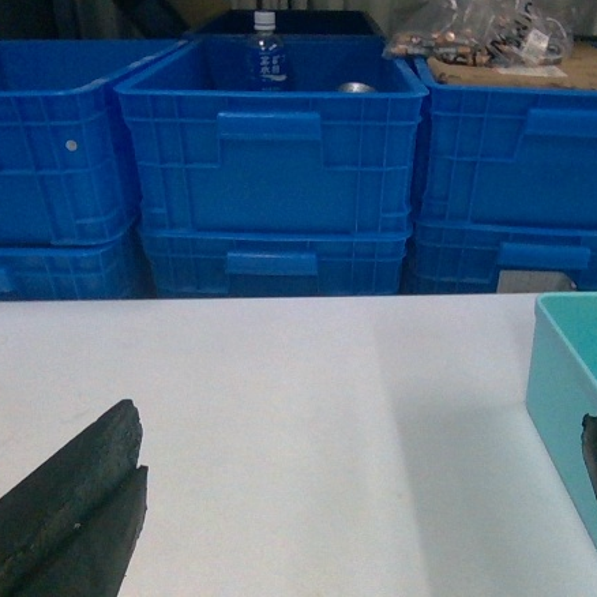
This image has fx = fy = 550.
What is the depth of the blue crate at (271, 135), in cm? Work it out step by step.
Actual size ≈ 29.1 cm
Edge pixels: (132, 135), (415, 135)
Size in the image = 415 - 132 = 283 px
Distance from the camera = focal length · actual size / size in the image = 550 · 29.1 / 283 = 56.6 cm
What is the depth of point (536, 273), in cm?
67.8
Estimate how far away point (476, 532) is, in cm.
35.6
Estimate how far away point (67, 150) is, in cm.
53.3
